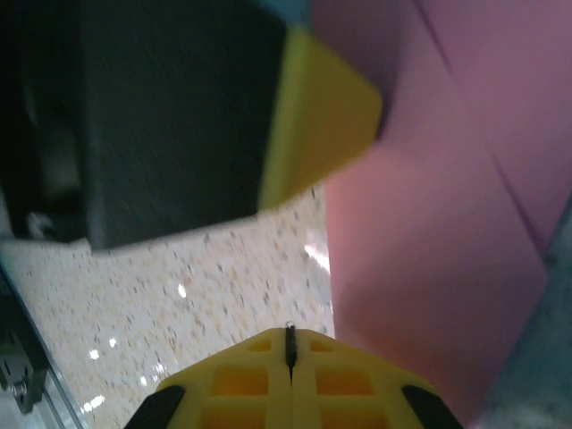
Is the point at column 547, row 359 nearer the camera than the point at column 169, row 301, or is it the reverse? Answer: point at column 547, row 359
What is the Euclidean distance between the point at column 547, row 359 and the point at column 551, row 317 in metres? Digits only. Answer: 0.010
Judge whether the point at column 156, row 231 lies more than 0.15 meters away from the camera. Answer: No
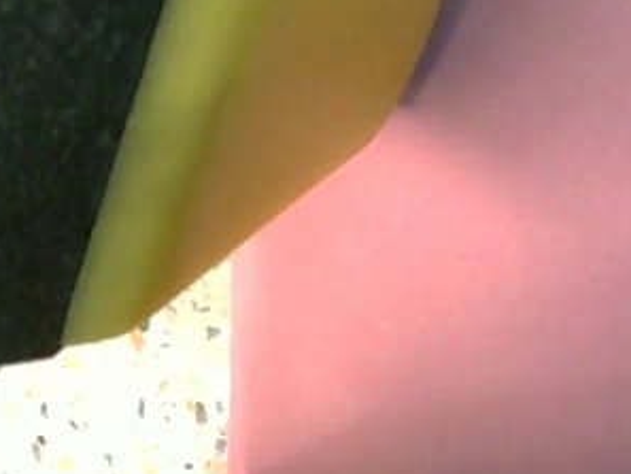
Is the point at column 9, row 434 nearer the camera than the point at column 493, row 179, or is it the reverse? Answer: point at column 493, row 179
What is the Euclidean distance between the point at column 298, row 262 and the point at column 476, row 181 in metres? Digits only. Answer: 0.020
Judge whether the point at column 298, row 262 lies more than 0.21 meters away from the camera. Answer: No
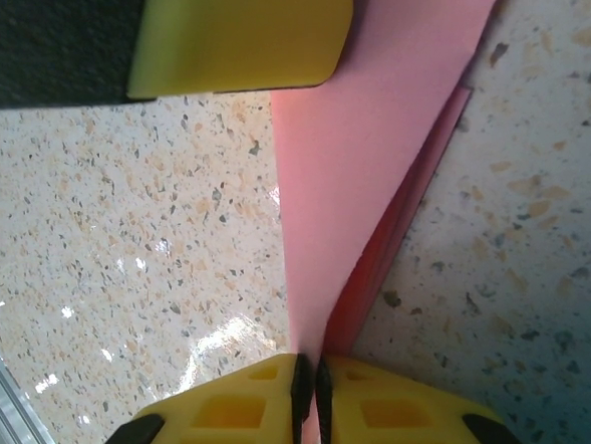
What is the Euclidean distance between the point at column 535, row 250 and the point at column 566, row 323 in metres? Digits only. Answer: 0.013
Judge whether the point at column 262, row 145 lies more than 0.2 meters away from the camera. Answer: No
